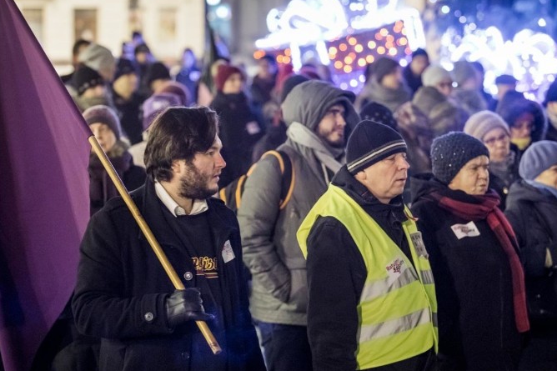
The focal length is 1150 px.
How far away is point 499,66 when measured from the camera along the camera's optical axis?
47.6 ft

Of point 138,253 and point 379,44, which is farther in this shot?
point 379,44

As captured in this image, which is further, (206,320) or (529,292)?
(529,292)

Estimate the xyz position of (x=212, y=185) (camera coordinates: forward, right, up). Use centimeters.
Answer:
(464, -27, 0)

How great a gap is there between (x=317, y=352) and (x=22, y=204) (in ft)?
4.76

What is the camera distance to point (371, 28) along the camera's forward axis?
597 inches

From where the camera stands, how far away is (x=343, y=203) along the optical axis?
520 cm

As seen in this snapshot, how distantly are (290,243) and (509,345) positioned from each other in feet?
4.42

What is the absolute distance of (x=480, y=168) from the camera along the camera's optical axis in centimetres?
609

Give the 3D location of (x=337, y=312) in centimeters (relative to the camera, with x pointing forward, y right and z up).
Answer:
(496, 25, -55)

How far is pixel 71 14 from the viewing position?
2097 inches

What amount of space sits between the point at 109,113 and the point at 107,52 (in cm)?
430

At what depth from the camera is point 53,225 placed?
517 cm

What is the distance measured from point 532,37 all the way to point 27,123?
34.2 ft

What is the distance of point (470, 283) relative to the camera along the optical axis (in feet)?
18.8

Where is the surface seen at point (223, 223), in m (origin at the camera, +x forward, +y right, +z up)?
(4.69, -0.23, -0.16)

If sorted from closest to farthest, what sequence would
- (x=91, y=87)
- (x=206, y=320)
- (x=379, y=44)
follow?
1. (x=206, y=320)
2. (x=91, y=87)
3. (x=379, y=44)

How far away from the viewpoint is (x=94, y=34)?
52.9 m

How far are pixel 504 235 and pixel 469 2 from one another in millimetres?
11238

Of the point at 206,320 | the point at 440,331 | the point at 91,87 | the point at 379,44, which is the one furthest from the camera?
the point at 379,44

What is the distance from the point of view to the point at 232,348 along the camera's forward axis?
458 cm

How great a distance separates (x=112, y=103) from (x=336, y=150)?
143 inches

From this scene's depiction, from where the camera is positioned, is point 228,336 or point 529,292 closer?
point 228,336
